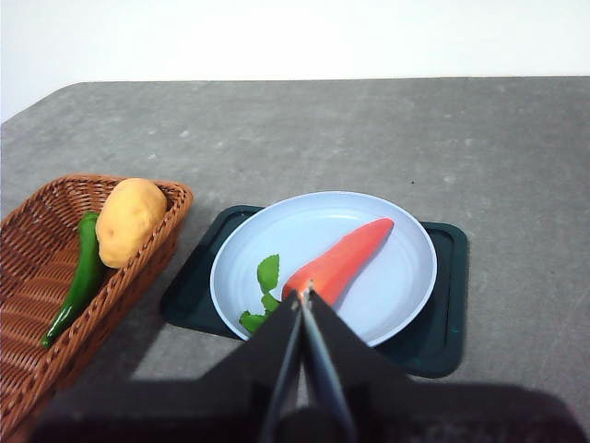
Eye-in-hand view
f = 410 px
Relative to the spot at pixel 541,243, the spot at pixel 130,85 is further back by forty-nine centimetres.
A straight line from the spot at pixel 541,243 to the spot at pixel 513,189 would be eight centimetres long.
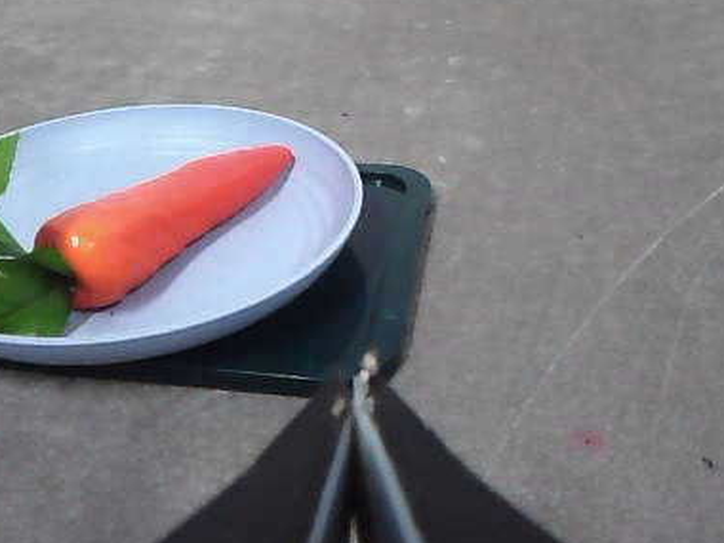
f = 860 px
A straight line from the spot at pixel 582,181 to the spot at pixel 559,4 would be twenty-nine centimetres long.
